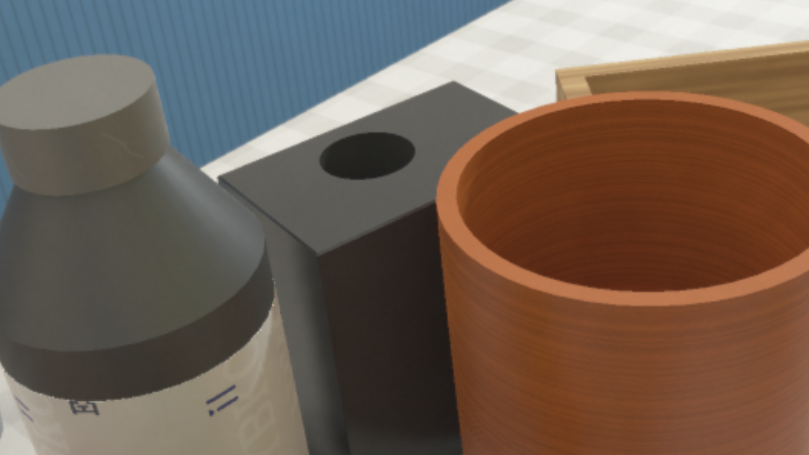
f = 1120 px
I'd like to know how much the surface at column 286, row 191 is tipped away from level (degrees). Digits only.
0
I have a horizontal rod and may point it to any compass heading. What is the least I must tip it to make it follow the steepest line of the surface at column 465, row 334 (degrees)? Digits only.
89
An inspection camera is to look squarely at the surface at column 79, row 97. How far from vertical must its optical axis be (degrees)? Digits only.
0
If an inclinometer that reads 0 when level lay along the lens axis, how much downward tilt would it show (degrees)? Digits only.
32
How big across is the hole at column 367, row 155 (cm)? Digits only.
2.3
